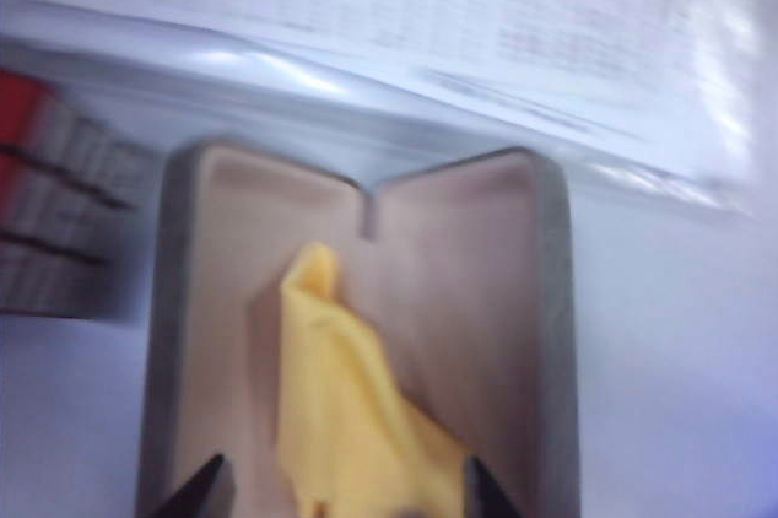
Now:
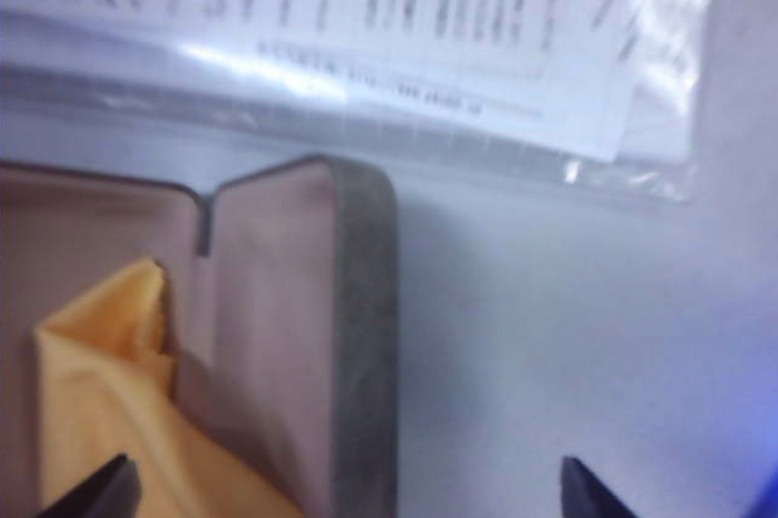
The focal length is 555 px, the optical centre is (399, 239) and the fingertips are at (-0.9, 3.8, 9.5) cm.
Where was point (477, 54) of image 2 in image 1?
[588, 86]
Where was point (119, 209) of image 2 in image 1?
[301, 197]
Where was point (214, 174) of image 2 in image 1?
[369, 174]
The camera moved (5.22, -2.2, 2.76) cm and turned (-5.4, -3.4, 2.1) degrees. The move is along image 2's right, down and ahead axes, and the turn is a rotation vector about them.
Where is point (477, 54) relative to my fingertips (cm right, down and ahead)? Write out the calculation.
Match in image 1: (588, 86)
Lens distortion: small
With the camera's turn undone = (588, 86) rotated by (5.4, 3.4, -2.1) degrees = (625, 16)
Disparity in x = 625 - 477 = 148 px
Pixels from centre = 625 - 399 = 226 px
Depth = (focal length * move right - pixels from centre * move ahead) / disparity = (555 * 5.22 - 226 * 2.76) / 148 = (2897.1 - 623.76) / 148 = 2273.34 / 148 = 15.4 cm
Right of the camera = (x - centre x) * depth / focal length = (477 - 399) * 15.4 / 555 = 2.2 cm
Down from the camera = (y - centre y) * depth / focal length = (54 - 239) * 15.4 / 555 = -5.1 cm
Offset = (right, down, depth) - fingertips = (2.2, -5.1, 15.4) - (-0.9, 3.8, 9.5) = (3.1, -8.9, 5.9) cm
Would the fingertips close on that exact spot? no
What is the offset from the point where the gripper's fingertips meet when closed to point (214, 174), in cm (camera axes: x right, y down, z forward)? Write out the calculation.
Match in image 1: (369, 174)
Lens distortion: small
With the camera's turn undone = (369, 174) rotated by (5.4, 3.4, -2.1) degrees = (398, 121)
Disparity in x = 398 - 214 = 184 px
Pixels from centre = 398 - 399 = -1 px
Depth = (focal length * move right - pixels from centre * move ahead) / disparity = (555 * 5.22 - (-1) * 2.76) / 184 = (2897.1 - (-2.76)) / 184 = 2899.86 / 184 = 15.8 cm
Right of the camera = (x - centre x) * depth / focal length = (214 - 399) * 15.8 / 555 = -5.3 cm
Down from the camera = (y - centre y) * depth / focal length = (174 - 239) * 15.8 / 555 = -1.9 cm
Offset = (right, down, depth) - fingertips = (-5.3, -1.9, 15.8) - (-0.9, 3.8, 9.5) = (-4.4, -5.7, 6.3) cm
Would the fingertips close on that exact spot? no
